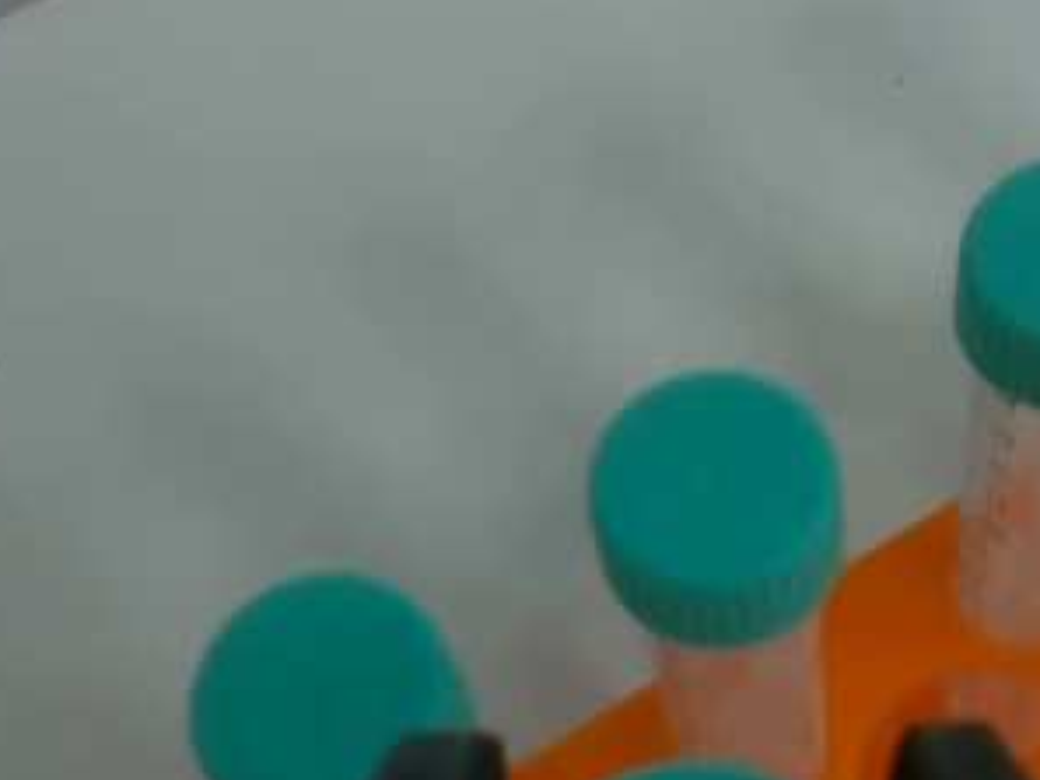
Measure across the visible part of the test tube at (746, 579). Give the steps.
Actual span ≈ 1.8 cm
Endpoints: (603, 566), (826, 587)
Span in pixels = √((826 - 603)² + (587 - 566)²) = 224 px
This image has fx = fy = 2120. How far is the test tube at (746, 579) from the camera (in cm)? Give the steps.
Distance from the camera = focal length × actual span / span in pixels = 2120 × 1.8 / 224 = 17.0 cm
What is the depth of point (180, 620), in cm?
30.5
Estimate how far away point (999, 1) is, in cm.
35.8
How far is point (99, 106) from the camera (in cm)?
35.6
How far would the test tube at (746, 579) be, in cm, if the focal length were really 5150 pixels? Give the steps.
Distance from the camera = focal length × actual span / span in pixels = 5150 × 1.8 / 224 = 41.4 cm
